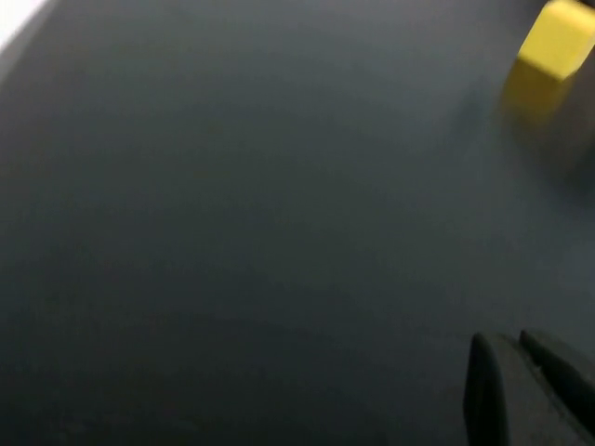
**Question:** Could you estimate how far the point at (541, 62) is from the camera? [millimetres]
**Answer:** 384 millimetres

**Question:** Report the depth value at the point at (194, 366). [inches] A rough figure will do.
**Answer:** 8 inches

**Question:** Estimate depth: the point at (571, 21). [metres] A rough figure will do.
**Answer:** 0.36 metres

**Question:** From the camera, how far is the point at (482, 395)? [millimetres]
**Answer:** 103 millimetres

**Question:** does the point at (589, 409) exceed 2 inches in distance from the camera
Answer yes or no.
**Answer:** Yes

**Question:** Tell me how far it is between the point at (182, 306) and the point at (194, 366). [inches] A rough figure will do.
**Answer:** 1 inch

